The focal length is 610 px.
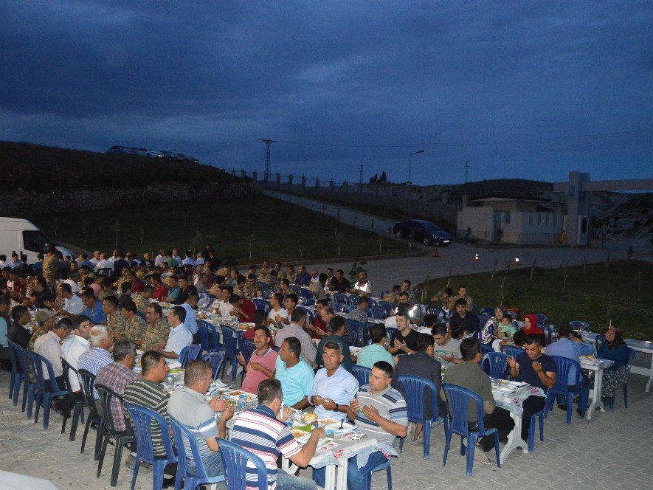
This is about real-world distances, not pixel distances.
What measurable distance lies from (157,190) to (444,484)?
42.4 metres

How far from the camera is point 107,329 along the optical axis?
321 inches

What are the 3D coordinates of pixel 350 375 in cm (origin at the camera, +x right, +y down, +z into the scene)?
(25, 137, 641)

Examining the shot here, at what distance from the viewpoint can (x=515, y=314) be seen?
1239 centimetres

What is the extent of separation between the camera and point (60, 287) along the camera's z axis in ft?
39.1

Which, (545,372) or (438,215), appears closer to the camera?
(545,372)

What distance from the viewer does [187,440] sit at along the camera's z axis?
5.26 meters

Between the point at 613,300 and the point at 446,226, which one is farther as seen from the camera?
the point at 446,226

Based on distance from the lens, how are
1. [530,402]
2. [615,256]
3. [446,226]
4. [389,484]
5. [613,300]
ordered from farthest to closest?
[446,226]
[615,256]
[613,300]
[530,402]
[389,484]

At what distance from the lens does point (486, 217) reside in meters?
40.4

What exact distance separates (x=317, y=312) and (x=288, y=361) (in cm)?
581

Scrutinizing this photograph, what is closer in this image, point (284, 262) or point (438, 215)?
point (284, 262)

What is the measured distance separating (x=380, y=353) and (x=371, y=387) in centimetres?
204

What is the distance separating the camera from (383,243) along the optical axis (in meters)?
34.1

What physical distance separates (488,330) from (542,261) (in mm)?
22395

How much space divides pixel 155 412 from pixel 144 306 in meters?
6.80

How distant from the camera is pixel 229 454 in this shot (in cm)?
471

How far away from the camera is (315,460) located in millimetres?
5015

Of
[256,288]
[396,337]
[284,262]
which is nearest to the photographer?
[396,337]

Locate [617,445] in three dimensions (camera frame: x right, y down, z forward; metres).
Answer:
(3.66, 2.52, 7.79)

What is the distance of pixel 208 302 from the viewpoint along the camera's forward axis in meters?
13.6

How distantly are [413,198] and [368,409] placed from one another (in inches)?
1830

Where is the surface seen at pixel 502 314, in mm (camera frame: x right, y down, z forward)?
(3141, 1248, 11049)
